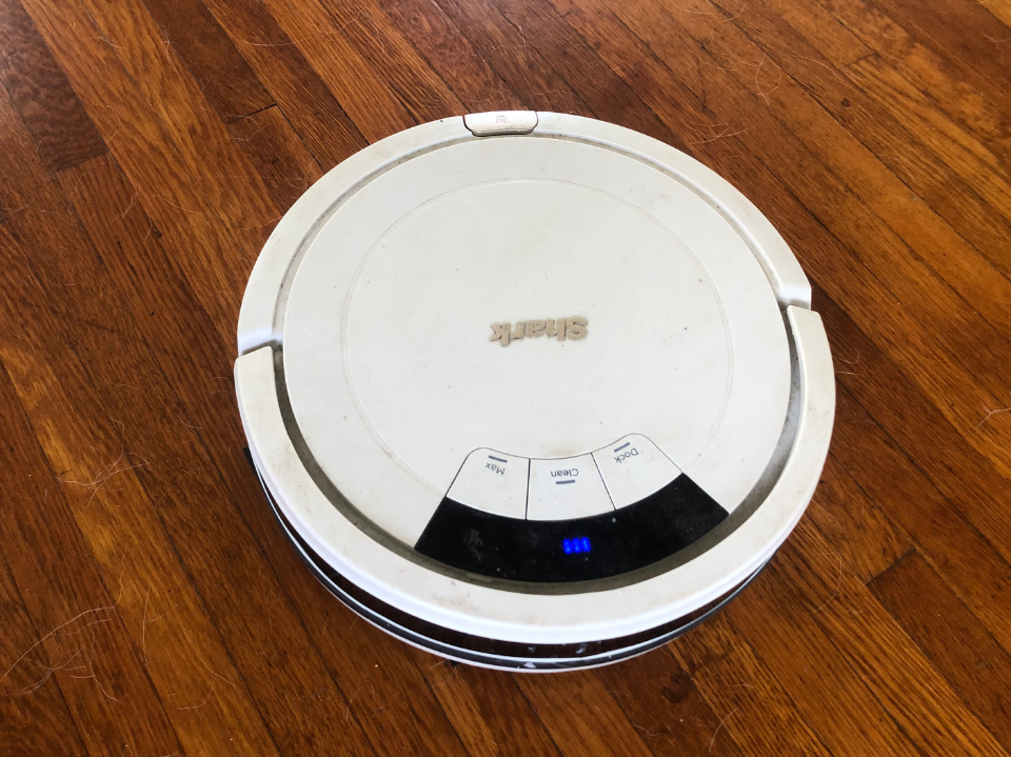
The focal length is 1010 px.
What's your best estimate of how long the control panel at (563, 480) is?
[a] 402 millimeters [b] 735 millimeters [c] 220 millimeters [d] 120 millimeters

[d]

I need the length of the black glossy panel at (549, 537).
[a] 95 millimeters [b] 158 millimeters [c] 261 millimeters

[b]

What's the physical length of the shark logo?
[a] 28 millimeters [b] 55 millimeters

[b]

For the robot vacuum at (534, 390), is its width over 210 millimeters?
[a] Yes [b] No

[a]

